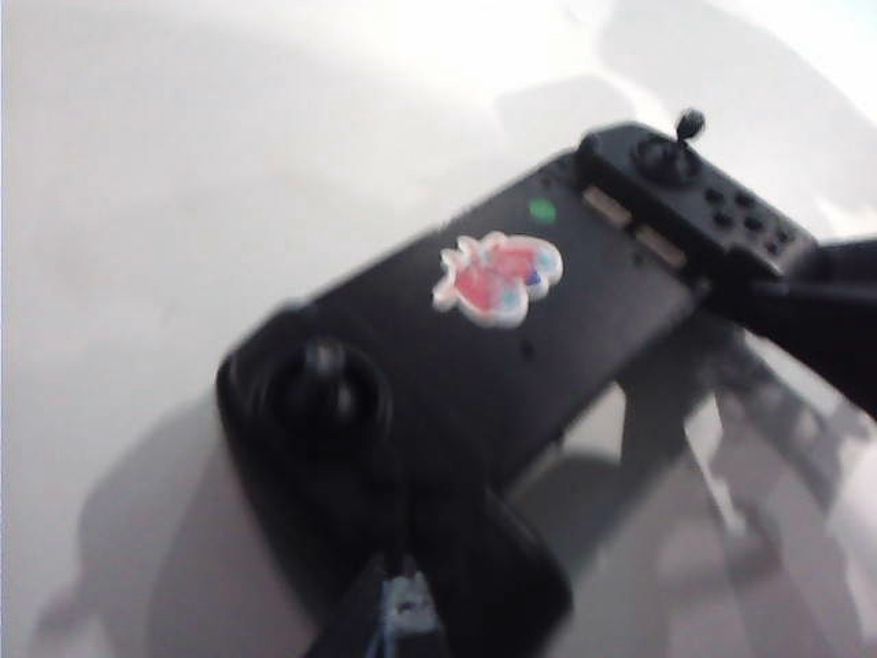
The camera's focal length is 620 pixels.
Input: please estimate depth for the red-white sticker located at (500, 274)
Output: 20.7 centimeters.
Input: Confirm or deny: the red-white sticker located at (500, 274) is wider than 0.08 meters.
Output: No
